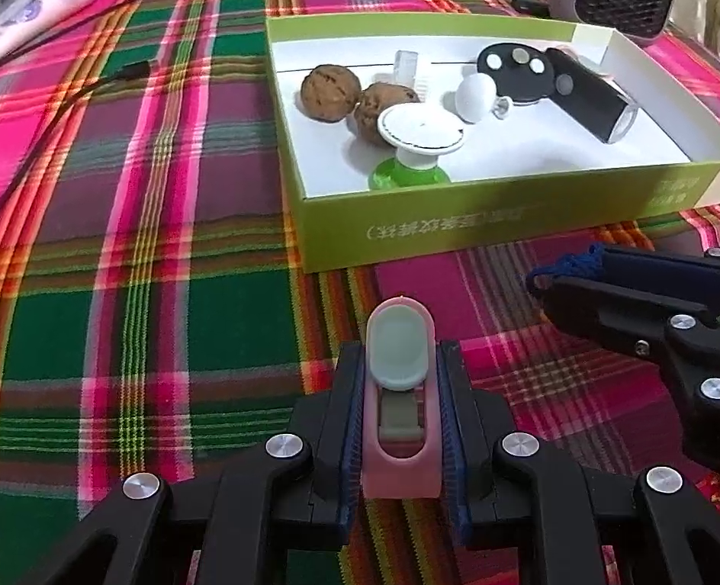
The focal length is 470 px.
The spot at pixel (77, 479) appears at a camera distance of 0.118 m.
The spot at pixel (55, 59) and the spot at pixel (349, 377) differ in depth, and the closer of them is the spot at pixel (349, 377).
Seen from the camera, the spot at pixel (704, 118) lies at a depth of 0.207 m.
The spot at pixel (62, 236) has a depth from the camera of 0.169 m.
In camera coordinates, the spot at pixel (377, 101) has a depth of 0.190 m.
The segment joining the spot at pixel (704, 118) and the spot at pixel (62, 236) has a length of 0.339 m.
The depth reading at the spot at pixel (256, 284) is 0.163 m.
